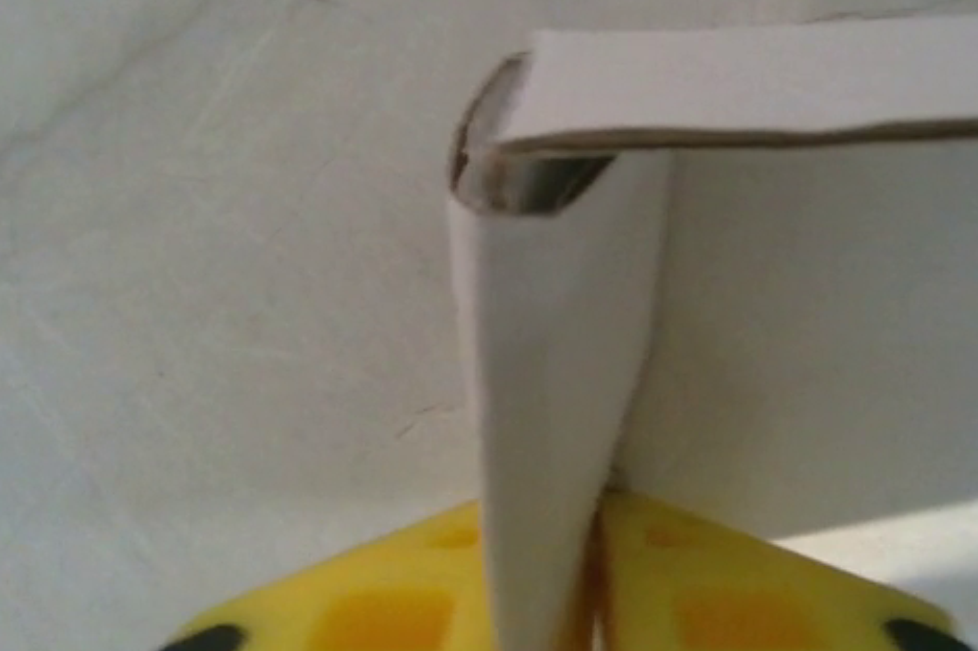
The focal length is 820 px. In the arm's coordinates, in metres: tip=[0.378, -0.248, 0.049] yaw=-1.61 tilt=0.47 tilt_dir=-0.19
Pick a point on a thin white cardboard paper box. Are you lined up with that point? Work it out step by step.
Thin white cardboard paper box: at (891, 278)
Going straight down, the gripper lands at: (544, 472)
Offset right in the image ≈ 0.052 m
Offset up in the image ≈ 0.028 m
Image right, in the arm's axes = (cos(yaw), sin(yaw)) = (cos(-1.61), sin(-1.61)) = (-0.039, -0.999)
Image up, in the arm's axes = (-sin(yaw), cos(yaw)) = (0.999, -0.039)
Move = offset right × image right + offset up × image up = 0.052 × (-0.039, -0.999) + 0.028 × (0.999, -0.039) = (0.026, -0.053) m
Goal = tip + move = (0.378, -0.248) + (0.026, -0.053) = (0.404, -0.301) m
Distance to move = √(0.026² + (-0.053)²) = 0.059 m
Lined up (within 0.02 m)? 0.059 ≥ 0.02, so no
